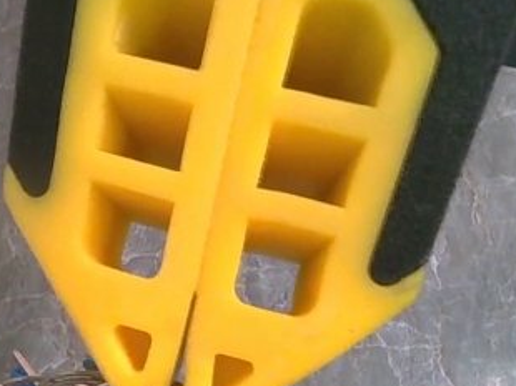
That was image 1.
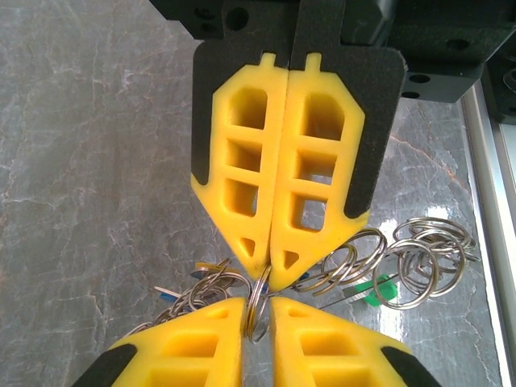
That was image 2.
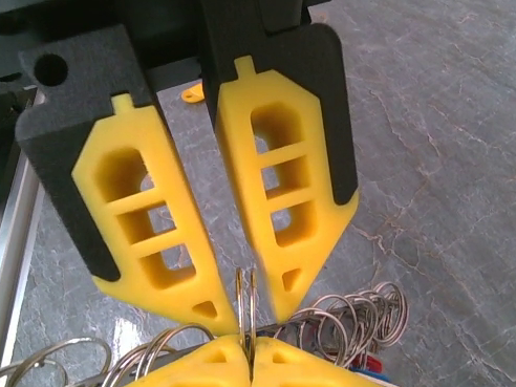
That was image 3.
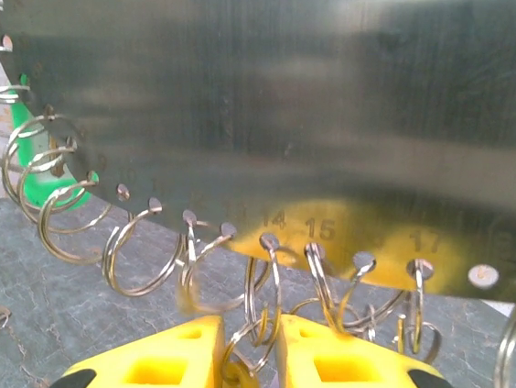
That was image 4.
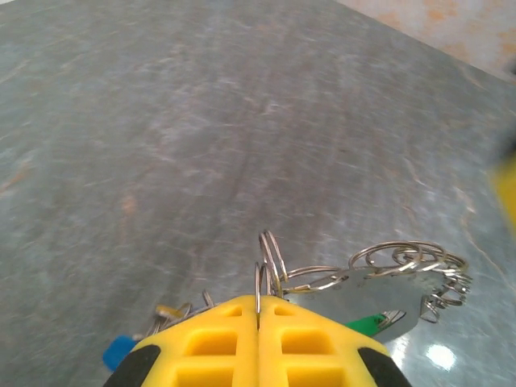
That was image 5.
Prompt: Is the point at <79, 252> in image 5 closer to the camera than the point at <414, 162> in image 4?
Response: no

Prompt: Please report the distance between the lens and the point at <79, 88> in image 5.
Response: roughly 0.351 metres

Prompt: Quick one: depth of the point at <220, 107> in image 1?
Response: roughly 0.075 metres

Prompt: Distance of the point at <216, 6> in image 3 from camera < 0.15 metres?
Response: yes

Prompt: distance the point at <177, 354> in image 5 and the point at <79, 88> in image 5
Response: roughly 0.372 metres

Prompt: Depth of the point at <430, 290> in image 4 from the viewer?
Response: roughly 0.065 metres

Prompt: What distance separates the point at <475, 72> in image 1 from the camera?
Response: roughly 0.074 metres

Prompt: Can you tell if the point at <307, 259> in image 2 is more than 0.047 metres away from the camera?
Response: yes

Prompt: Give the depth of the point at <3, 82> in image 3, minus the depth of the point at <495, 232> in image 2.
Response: -0.162 metres

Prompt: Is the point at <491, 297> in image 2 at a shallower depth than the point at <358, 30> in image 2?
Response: no

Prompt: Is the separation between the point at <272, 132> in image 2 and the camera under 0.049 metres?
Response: no

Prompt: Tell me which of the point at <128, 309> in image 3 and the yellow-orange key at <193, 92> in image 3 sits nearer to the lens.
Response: the point at <128, 309> in image 3

